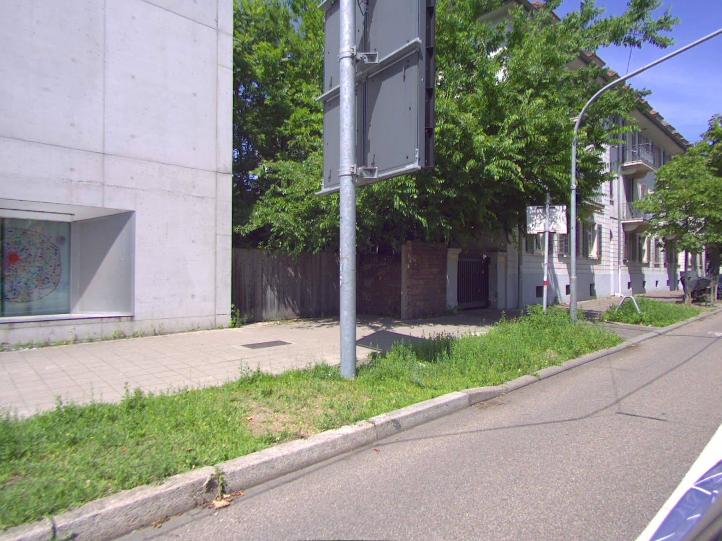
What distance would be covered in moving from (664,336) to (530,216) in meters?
4.33

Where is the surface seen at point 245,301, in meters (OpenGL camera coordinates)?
(-3.03, -0.78, -11.61)

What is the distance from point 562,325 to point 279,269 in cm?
714

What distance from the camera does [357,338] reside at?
9262 mm

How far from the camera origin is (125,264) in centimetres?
914

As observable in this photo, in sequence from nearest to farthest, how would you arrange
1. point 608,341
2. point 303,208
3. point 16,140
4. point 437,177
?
point 16,140
point 608,341
point 437,177
point 303,208

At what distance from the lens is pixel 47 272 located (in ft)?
28.0

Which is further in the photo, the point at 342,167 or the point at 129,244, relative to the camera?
the point at 129,244

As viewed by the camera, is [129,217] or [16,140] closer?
[16,140]

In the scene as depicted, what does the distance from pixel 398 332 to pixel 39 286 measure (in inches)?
291

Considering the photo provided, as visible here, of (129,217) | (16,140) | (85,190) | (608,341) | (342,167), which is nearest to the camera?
(342,167)

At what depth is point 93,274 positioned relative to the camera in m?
8.93

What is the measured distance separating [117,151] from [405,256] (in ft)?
25.1

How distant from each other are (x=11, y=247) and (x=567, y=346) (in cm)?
1057

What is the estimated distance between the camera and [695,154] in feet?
63.4

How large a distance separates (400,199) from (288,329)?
388 cm

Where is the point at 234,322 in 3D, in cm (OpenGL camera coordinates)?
(-304, -119, -1068)

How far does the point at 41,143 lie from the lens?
7969 millimetres

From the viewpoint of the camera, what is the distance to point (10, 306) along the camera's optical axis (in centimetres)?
816

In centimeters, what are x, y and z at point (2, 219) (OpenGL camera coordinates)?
(-664, 91, -806)

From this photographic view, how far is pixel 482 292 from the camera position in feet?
56.0

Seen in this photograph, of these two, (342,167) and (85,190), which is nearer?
(342,167)

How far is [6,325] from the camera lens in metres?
7.64
